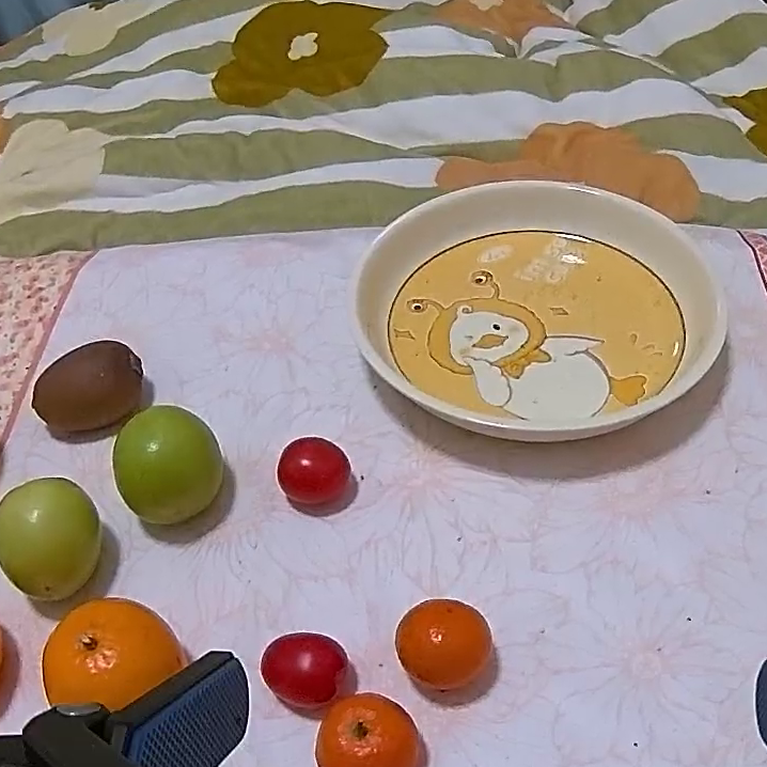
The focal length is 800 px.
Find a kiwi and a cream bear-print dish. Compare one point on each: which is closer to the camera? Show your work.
Kiwi: pixel (89, 390), depth ≈ 38.0 cm
Cream bear-print dish: pixel (522, 308), depth ≈ 44.1 cm
Compare the depths: 38.0 < 44.1
Closer: kiwi
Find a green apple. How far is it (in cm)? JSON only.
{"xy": [47, 534], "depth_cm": 31.1}
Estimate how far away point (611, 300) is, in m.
0.444
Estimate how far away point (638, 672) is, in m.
0.319
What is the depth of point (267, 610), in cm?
33.7
